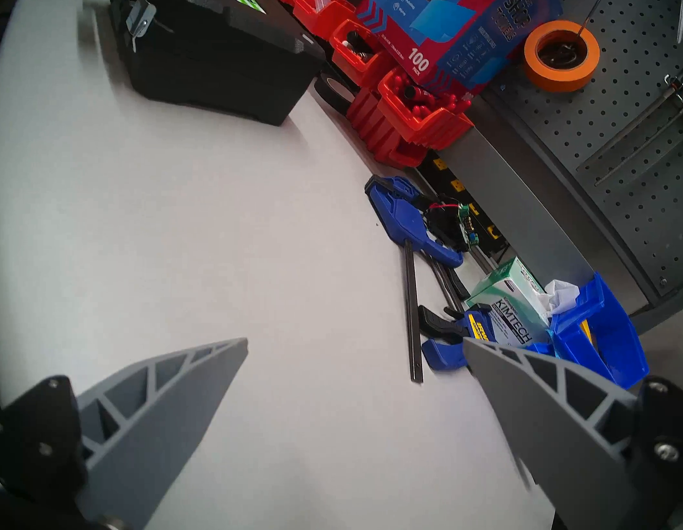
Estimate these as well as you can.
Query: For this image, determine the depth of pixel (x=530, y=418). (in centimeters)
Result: 7.0cm from the camera.
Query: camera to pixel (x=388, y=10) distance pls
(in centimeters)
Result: The depth is 42.4cm.
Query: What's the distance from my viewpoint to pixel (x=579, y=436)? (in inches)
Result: Somewhere near 2.1in.
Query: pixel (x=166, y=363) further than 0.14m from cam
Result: Nope.
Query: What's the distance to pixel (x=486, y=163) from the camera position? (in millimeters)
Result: 522mm, roughly.
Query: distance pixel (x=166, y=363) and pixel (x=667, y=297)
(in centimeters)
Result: Looks like 64.1cm.
